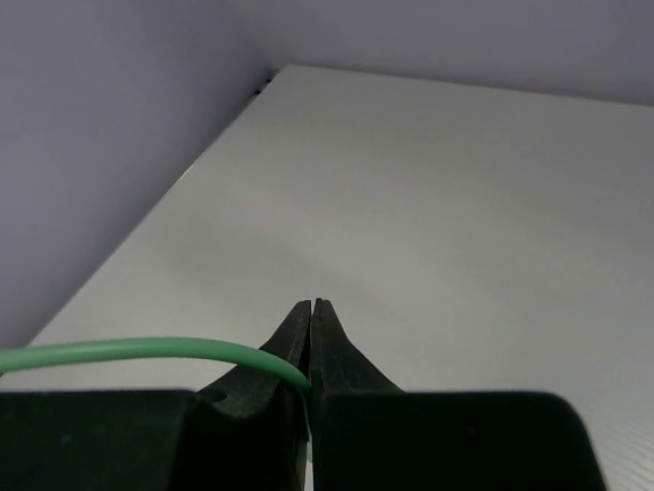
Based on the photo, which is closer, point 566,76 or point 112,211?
point 566,76

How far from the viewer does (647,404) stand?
26.9 centimetres

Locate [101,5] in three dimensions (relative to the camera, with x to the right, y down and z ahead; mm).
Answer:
(-317, -338, 632)

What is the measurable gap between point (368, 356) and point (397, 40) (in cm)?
37.4

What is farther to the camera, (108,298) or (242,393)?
(108,298)

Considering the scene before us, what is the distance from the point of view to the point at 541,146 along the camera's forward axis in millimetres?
419

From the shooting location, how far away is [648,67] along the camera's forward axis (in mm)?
367

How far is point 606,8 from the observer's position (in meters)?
0.351

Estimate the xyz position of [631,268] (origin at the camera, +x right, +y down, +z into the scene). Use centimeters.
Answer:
(22.0, 1.7, 31.9)

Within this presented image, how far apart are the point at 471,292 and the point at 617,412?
0.426 feet

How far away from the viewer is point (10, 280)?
26.10 inches

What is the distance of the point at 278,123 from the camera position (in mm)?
669

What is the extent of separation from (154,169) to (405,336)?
1.826 ft

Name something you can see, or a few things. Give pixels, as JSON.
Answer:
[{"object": "cable", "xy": [124, 350]}]

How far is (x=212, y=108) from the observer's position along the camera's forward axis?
2.573 ft

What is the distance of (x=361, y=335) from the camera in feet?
1.292

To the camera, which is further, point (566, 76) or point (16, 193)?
point (16, 193)

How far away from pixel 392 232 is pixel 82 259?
53.6 centimetres
